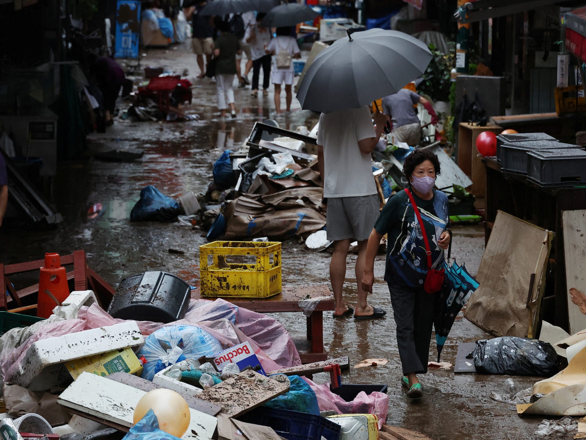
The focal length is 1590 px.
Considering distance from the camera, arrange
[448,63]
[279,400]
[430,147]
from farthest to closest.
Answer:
[448,63] → [430,147] → [279,400]

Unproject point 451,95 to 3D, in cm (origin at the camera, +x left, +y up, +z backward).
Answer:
(-260, 204, -2602)

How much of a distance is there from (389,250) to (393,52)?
2557 mm

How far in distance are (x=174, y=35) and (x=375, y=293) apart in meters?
49.5

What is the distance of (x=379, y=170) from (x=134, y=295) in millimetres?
8370

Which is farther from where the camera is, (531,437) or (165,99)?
(165,99)

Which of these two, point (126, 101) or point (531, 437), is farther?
point (126, 101)

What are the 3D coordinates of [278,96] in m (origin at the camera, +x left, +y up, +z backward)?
(0.32, 2.73, -35.16)

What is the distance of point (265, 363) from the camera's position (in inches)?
400

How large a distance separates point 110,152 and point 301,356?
54.9 feet

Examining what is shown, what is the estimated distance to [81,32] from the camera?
130ft

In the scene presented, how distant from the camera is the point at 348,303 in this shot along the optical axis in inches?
572

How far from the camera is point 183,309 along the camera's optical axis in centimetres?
1109

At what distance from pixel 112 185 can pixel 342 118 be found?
11.2 metres

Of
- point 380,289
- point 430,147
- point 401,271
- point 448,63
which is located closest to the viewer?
point 401,271

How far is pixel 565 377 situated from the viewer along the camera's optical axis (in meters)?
10.4

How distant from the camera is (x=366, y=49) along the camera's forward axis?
41.5ft

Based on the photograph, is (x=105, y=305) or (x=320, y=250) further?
(x=320, y=250)

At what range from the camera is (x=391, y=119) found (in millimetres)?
23899

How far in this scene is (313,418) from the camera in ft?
26.6

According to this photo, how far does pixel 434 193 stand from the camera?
34.6 feet

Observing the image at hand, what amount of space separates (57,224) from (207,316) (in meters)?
9.23

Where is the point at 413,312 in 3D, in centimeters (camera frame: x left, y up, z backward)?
(-81, -62, -1067)
